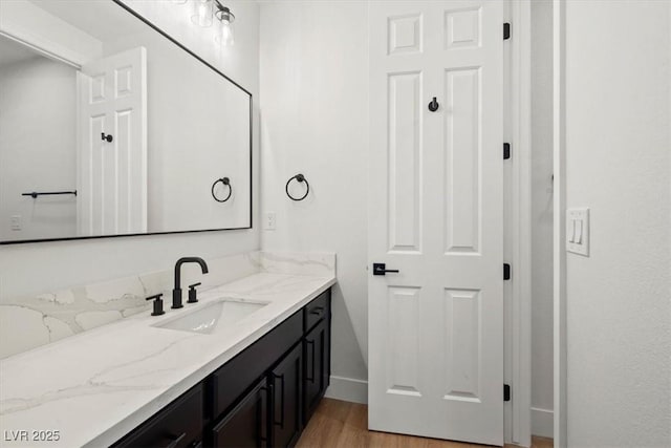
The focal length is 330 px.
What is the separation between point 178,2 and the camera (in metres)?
1.61

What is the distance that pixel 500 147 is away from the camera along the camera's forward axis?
68.5 inches

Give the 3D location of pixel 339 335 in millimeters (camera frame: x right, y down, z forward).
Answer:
(25, 759, 2234)

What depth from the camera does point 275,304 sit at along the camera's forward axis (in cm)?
146

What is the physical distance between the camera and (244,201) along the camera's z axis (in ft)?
7.11

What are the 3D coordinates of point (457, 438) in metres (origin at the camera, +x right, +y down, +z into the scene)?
(0.67, 1.18, 1.80)

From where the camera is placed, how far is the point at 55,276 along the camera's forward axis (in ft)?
3.48

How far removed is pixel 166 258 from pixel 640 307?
1.63 meters

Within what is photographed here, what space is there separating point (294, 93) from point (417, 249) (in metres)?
1.37

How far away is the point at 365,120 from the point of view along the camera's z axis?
7.09 feet

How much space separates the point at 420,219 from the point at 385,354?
796 mm

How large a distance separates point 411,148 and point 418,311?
916 millimetres

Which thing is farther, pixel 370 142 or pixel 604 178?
pixel 370 142

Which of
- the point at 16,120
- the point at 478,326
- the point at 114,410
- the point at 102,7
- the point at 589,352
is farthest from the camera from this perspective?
the point at 478,326

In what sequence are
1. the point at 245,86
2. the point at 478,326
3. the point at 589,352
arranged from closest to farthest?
the point at 589,352 → the point at 478,326 → the point at 245,86

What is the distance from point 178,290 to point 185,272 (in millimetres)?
205

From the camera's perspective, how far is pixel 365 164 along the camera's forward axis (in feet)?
7.11

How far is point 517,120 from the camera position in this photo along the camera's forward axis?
1.79m

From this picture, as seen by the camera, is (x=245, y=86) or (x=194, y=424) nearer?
(x=194, y=424)

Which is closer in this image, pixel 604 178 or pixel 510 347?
pixel 604 178

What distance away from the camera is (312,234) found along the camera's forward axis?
2252 mm

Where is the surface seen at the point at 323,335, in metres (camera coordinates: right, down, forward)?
(-0.08, 0.69, 2.04)

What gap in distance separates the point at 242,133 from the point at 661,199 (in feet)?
6.78
